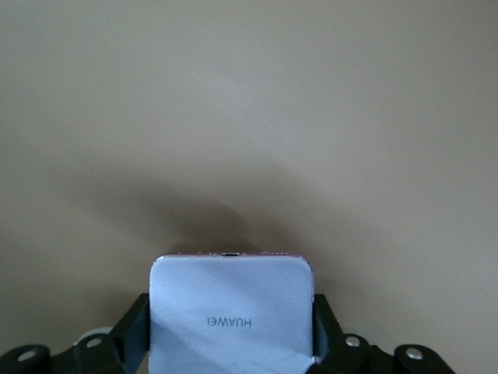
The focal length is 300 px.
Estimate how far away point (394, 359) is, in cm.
10.1
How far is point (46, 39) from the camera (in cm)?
16.6
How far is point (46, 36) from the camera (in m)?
0.17
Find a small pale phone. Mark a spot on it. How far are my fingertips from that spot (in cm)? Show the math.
Where the fingertips would meet: at (232, 304), depth: about 16.4 cm
Small pale phone: at (232, 312), depth: about 12.8 cm
Ahead = object depth - fingertip depth = 12.8 - 16.4 = -3.6 cm
Right of the fingertips: about 0.2 cm
Down from the fingertips: about -1.0 cm
Straight-line distance = sqrt(ahead^2 + right^2 + down^2) = sqrt((-3.6)^2 + 0.2^2 + (-1.0)^2) = 3.7 cm
